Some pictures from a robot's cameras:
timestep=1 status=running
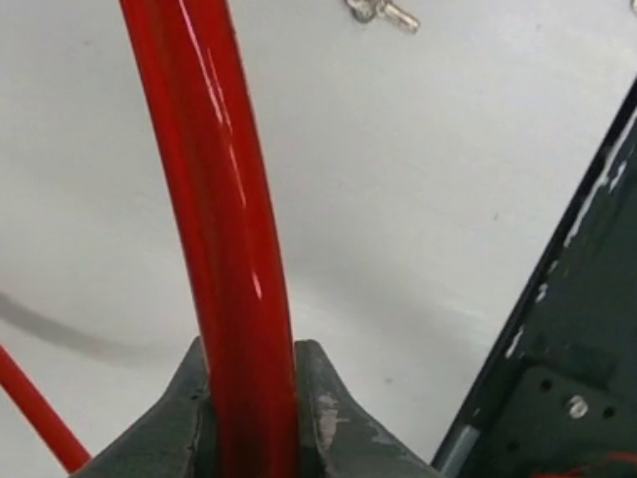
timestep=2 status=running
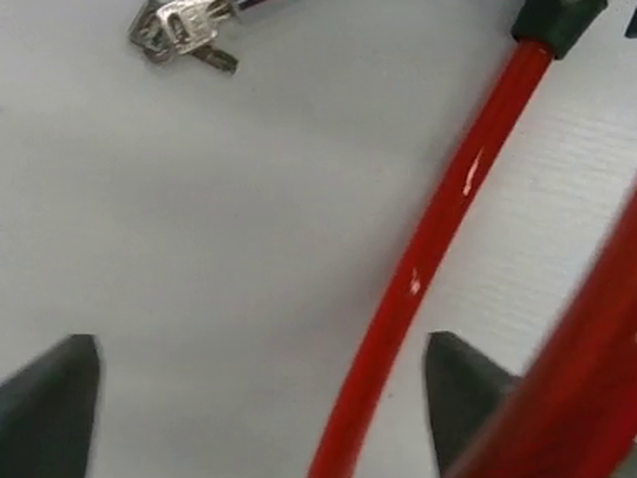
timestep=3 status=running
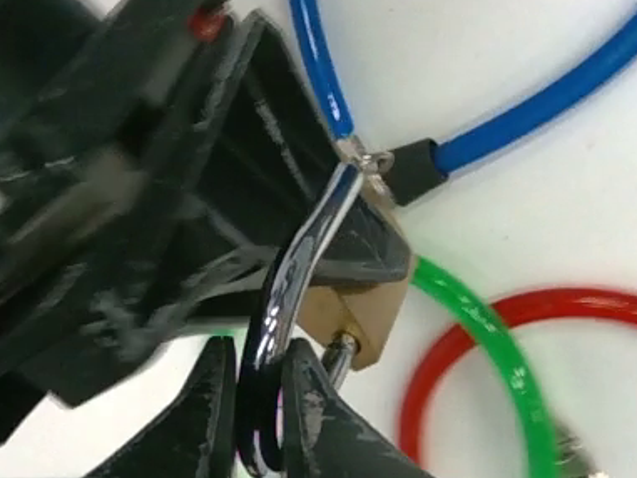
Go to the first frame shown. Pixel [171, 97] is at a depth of 3.2 inches.
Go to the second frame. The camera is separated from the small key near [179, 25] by 9.9 inches.
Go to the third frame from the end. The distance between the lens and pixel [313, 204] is 15.4 inches.
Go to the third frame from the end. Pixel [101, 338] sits 15.6 inches from the camera.
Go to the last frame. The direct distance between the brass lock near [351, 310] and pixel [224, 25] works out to 3.0 inches.
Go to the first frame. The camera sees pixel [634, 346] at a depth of 16.2 inches.
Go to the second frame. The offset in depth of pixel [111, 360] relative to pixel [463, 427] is 5.4 inches.
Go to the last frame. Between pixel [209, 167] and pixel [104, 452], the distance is 13.4 inches.
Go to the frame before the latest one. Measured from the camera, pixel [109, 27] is 10.2 inches away.
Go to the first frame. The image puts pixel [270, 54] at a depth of 14.8 inches.
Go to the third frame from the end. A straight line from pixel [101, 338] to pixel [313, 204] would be 5.5 inches long.
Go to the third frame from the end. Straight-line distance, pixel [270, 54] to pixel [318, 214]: 3.5 inches.
